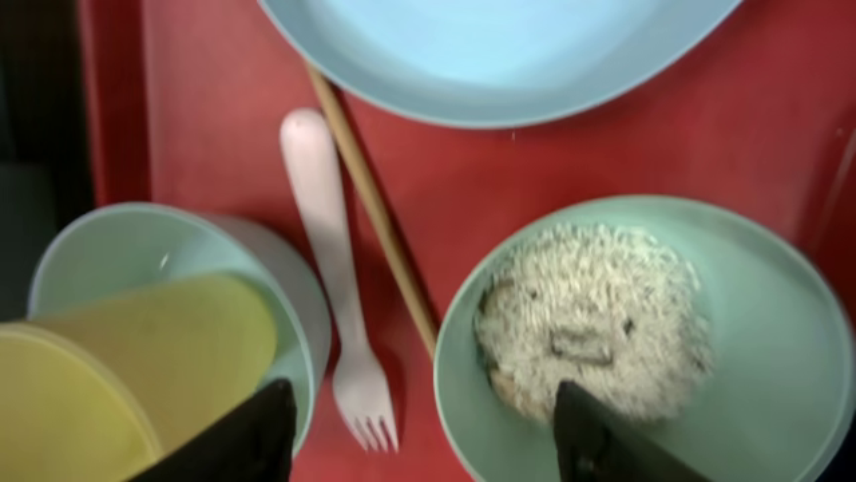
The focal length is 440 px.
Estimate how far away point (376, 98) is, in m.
0.151
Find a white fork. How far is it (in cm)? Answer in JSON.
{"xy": [361, 388], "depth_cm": 19.1}
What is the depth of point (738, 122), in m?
0.149
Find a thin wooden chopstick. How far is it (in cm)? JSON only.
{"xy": [343, 134], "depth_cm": 16.8}
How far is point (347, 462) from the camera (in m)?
0.215
